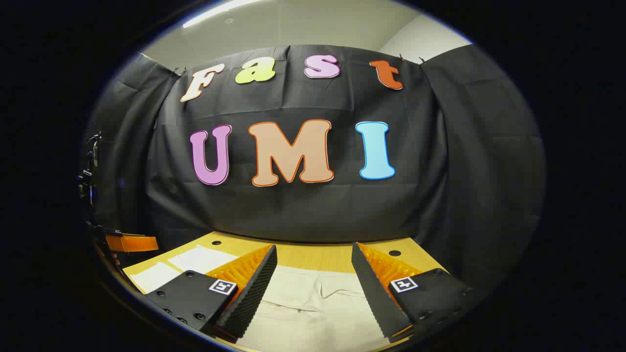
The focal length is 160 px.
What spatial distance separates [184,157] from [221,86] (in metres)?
0.399

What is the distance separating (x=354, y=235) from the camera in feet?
1.837

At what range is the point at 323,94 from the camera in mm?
485

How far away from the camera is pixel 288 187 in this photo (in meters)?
0.542

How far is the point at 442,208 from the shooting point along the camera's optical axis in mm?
533

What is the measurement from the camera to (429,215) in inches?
21.93

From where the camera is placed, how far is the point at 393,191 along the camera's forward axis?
53.3 centimetres

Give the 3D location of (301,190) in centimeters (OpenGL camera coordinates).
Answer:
(-4.2, -4.1, -54.1)

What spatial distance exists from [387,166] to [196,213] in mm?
888

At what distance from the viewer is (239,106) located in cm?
49.4

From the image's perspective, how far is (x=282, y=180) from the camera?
0.539 meters

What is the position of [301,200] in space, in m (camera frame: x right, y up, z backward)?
(-0.044, -0.083, -0.548)

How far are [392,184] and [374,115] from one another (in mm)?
296

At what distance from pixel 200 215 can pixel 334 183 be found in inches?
26.20

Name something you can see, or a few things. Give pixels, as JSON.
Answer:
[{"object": "trousers", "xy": [313, 303]}]
